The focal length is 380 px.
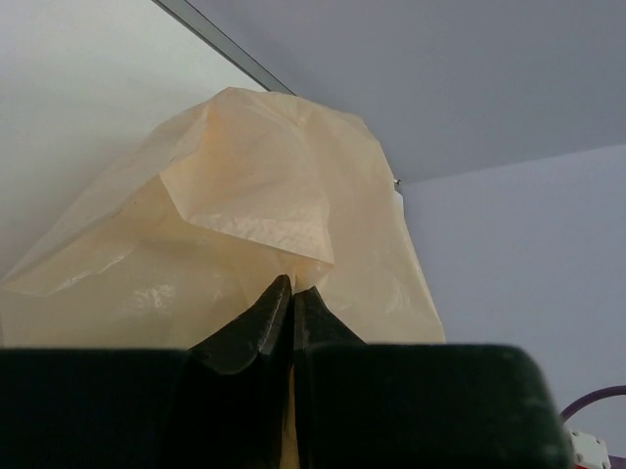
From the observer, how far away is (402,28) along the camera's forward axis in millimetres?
394

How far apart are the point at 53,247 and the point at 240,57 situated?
0.29 m

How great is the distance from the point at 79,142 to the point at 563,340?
81.0cm

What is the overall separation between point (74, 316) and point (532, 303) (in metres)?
0.77

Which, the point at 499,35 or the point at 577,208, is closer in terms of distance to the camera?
the point at 499,35

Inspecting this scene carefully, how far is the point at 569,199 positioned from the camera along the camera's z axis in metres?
0.72

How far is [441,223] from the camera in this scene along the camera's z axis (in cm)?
83.6

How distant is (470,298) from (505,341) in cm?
10.3

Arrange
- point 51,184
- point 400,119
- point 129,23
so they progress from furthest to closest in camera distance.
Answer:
1. point 400,119
2. point 129,23
3. point 51,184

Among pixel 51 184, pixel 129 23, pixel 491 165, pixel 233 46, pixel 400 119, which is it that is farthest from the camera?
pixel 491 165

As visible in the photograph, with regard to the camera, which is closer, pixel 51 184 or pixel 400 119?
pixel 51 184

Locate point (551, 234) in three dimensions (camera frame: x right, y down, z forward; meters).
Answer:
(0.466, -0.011, 0.727)

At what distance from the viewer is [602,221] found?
688 mm

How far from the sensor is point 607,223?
2.242 feet

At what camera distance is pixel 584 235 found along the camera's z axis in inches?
27.56

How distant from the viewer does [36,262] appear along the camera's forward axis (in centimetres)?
21.5

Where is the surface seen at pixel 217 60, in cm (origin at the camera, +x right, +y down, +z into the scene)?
(-9.1, -18.0, 37.8)

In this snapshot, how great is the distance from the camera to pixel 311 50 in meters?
0.42

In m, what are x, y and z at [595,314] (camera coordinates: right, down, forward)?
(0.516, 0.133, 0.680)

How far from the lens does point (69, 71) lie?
24.7 centimetres

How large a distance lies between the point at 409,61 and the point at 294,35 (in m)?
0.14

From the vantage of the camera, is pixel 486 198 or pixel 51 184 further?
pixel 486 198

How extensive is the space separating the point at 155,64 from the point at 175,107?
0.04 metres
